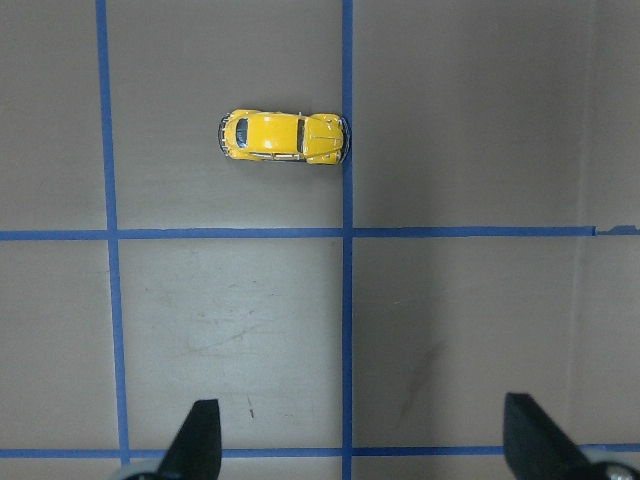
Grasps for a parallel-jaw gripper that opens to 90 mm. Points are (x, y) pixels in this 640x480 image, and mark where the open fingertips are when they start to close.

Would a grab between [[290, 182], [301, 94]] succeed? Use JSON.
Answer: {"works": true}

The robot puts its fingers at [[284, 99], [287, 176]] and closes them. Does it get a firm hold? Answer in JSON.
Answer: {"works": true}

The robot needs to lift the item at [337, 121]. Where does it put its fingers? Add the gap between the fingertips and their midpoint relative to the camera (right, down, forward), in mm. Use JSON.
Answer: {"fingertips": [[282, 170], [285, 105]], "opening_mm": 64, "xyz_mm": [-40, -100, 459]}

